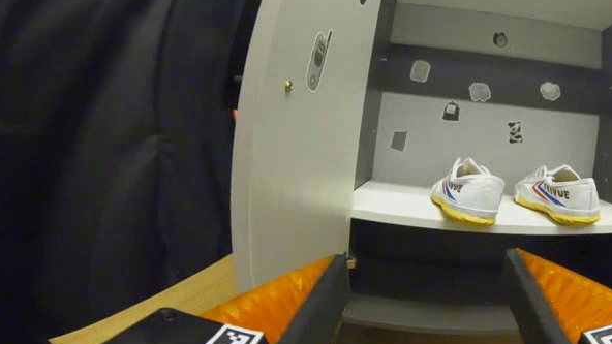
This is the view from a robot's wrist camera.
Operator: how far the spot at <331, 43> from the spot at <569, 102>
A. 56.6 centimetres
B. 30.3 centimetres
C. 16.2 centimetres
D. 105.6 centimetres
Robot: A
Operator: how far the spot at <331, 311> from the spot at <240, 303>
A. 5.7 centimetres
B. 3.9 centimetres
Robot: B
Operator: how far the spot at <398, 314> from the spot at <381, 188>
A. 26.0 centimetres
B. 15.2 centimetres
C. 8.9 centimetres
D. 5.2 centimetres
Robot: A
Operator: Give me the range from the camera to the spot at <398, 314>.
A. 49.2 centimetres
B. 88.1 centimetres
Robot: A
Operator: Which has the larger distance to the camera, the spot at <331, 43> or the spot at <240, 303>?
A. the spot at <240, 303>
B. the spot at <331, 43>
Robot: B
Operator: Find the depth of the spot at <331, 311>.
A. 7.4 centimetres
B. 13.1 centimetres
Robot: B
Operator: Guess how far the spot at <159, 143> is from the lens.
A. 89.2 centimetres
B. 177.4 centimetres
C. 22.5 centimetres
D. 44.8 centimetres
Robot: A
